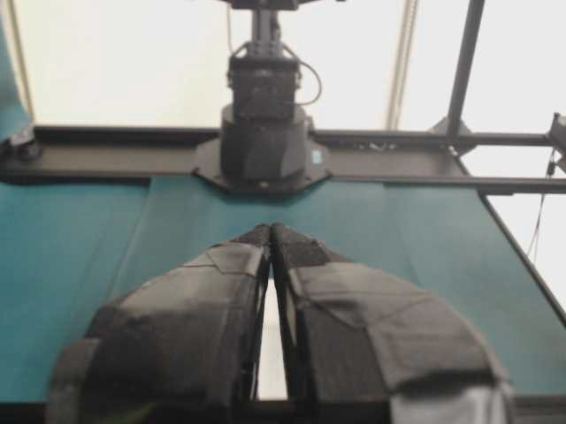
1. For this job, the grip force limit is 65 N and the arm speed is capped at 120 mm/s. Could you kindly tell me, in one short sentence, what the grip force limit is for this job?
The grip force limit is 65 N.
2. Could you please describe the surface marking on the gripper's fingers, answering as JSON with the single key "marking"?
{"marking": "overlapping dark bands, like wrapped tape"}
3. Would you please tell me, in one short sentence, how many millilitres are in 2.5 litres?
There are 2,500 millilitres in 2.5 litres.
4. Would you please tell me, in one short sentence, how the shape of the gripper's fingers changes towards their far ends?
The fingers taper to narrow tips at their far ends.
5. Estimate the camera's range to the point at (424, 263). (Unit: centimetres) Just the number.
67.3
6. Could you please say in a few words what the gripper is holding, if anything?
Nothing, it is empty.
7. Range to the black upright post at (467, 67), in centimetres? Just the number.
93.3
